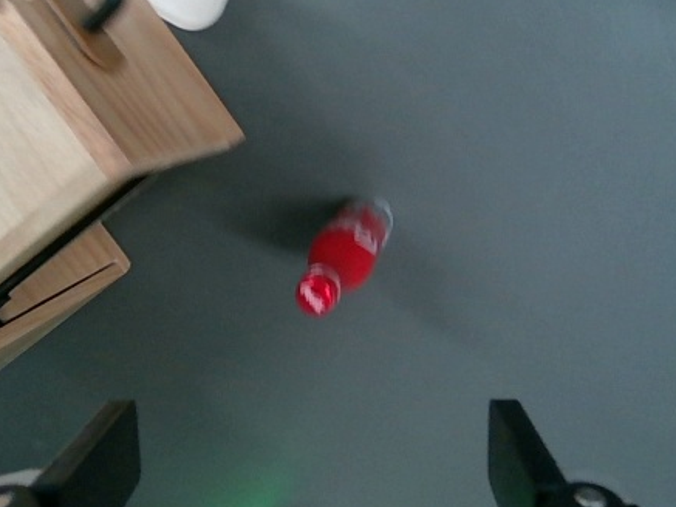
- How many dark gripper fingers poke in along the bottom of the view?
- Two fingers.
- From the camera's point of view, how much farther is the surface at (240, 153) than the surface at (65, 62)? Answer in cm.
- roughly 31.9 centimeters
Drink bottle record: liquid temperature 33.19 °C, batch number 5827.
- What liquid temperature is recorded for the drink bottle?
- The recorded liquid temperature is 33.19 °C.
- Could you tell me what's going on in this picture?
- A small red bottle is seen from above on a plain grey surface, with a light wooden object at the upper left and two dark gripper fingers at the bottom edge.
- What distance is the surface at (613, 36) from the camera at? Answer in cm.
- roughly 48.8 centimeters
- Which is nearer to us in this shot, the surface at (133, 44) or the surface at (662, 30)?
- the surface at (133, 44)
- The bottle at (344, 257) — depth? Answer in cm.
- roughly 45.9 centimeters
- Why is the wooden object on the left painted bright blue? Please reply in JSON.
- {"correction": "The wooden object on the left is not painted bright blue; it has a light tan wood-grain look."}
